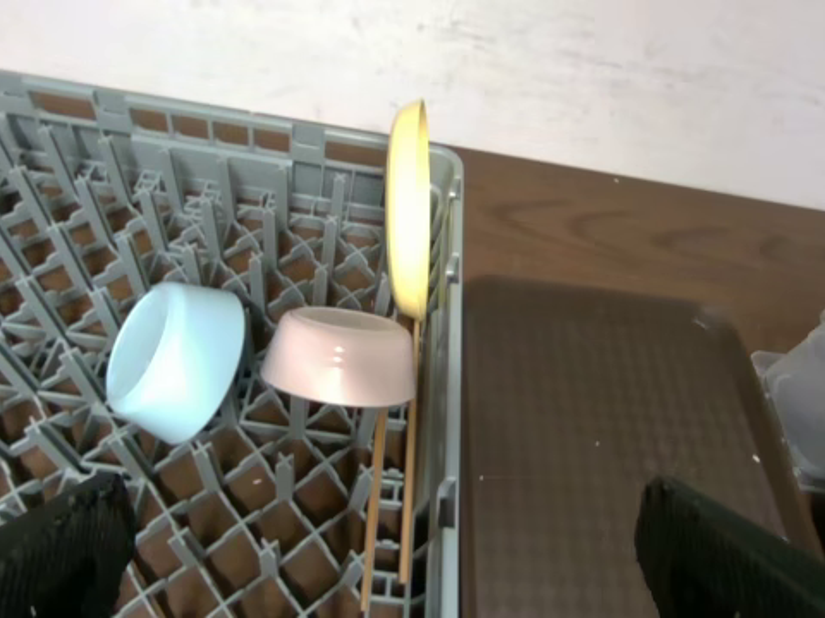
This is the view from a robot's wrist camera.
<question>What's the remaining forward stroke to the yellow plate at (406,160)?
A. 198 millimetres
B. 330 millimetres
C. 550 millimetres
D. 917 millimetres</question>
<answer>B</answer>
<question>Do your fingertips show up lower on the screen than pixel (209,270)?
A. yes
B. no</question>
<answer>A</answer>
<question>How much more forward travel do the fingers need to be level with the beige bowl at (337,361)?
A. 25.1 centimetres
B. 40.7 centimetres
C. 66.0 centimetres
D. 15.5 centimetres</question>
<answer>A</answer>
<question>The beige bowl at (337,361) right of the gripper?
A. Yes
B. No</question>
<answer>B</answer>
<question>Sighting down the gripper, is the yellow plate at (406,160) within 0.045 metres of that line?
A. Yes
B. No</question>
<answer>A</answer>
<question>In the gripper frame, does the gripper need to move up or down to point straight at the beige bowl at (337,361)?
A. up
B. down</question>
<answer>B</answer>
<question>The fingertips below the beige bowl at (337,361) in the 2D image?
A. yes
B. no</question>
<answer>A</answer>
